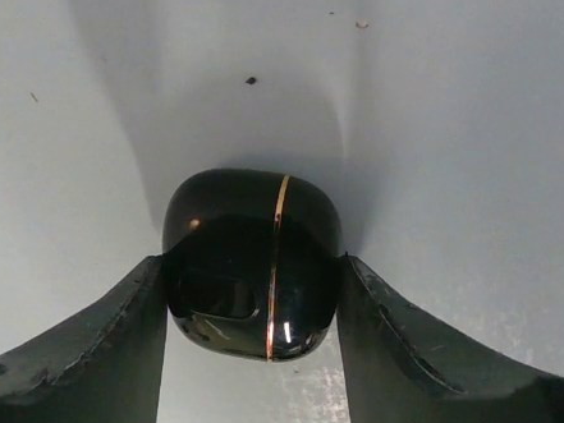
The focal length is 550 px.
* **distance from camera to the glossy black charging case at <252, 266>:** 13.0cm.
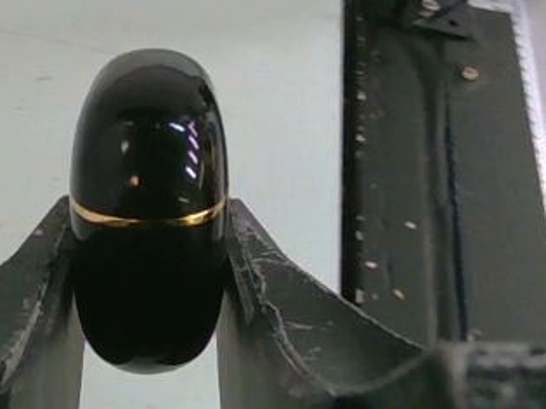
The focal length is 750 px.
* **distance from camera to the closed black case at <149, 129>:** 10.0cm.
